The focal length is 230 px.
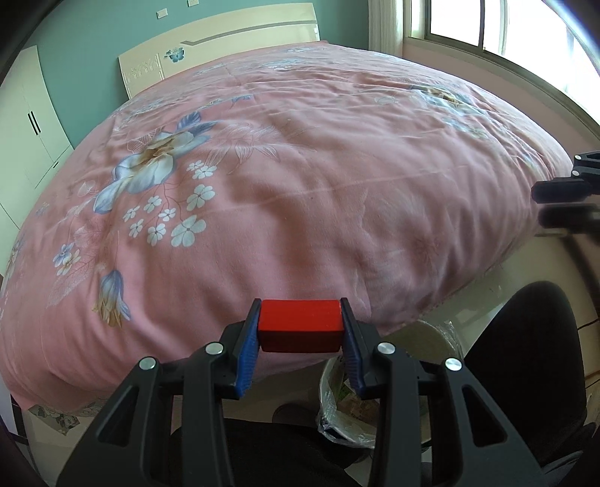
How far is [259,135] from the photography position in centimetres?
26.3

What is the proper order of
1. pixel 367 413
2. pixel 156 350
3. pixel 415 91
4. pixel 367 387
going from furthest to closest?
pixel 367 413
pixel 415 91
pixel 156 350
pixel 367 387

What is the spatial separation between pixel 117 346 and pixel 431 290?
30.4cm

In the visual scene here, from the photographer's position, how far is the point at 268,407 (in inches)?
21.04

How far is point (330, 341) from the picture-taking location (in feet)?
0.33

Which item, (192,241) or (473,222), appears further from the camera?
(473,222)

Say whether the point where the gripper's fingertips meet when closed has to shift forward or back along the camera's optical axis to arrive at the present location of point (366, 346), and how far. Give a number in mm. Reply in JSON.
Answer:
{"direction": "back", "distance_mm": 50}

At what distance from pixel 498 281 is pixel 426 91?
0.78 m

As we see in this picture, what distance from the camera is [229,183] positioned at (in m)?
0.20

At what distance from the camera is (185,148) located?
0.859 feet

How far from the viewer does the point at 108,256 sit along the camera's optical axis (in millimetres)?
167

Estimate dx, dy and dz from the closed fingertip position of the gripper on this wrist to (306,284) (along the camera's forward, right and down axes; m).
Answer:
(0.034, 0.003, -0.009)

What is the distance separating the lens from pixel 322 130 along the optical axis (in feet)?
0.82

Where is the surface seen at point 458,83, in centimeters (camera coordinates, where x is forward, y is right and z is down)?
(48.4, 52.8, -56.3)

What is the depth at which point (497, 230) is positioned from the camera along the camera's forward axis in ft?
0.67

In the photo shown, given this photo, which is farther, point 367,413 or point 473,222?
point 367,413

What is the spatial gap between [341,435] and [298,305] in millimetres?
302

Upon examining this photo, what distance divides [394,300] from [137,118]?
886 mm

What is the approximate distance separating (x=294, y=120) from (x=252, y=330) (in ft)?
0.94

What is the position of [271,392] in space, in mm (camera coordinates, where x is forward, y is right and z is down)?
(558, -88, 409)

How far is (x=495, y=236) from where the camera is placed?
208 millimetres

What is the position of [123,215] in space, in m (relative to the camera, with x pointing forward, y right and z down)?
(0.193, -0.197, -0.037)

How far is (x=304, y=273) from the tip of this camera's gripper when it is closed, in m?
0.04

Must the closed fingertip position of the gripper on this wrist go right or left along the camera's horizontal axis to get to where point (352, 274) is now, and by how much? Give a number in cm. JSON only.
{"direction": "right", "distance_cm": 3.9}

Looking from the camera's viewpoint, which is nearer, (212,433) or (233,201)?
(212,433)

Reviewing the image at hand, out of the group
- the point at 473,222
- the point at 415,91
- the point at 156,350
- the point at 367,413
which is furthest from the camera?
the point at 367,413

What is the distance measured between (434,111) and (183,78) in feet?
4.93
